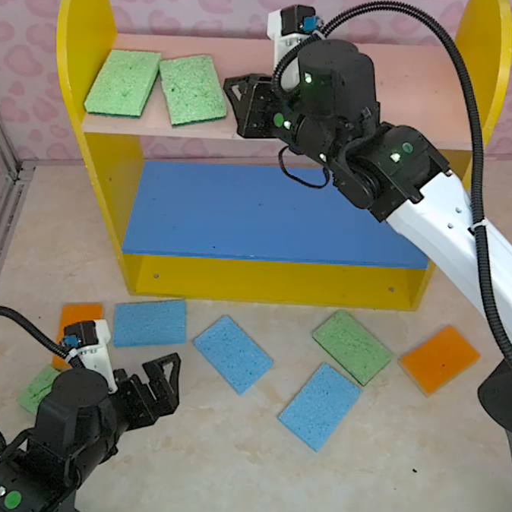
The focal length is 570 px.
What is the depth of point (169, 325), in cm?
96.8
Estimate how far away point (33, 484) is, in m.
0.552
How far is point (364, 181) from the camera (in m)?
0.517
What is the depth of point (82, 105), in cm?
70.8
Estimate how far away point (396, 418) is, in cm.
88.2
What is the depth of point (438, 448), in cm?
85.4
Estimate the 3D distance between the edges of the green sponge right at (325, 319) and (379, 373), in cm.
12.2
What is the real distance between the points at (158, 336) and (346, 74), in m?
0.612
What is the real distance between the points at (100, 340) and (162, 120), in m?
0.282
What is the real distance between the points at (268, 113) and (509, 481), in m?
0.643
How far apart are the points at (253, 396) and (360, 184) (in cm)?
51.3
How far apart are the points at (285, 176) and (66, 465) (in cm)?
37.6
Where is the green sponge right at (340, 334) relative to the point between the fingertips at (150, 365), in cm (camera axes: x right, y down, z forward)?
28.8, -0.5, 16.6
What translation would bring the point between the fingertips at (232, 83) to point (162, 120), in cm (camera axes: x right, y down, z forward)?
-8.7, 4.5, 0.2
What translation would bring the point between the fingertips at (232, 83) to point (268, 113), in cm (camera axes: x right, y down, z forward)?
4.3, 5.2, -8.8
